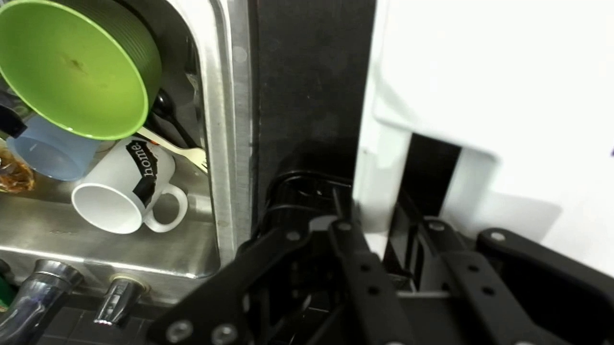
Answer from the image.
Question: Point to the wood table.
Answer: I can't see the wood table here.

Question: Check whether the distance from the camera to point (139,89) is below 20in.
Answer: Yes.

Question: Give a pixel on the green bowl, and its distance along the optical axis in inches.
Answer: (71,71), 14.3in

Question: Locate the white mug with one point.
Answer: (122,186)

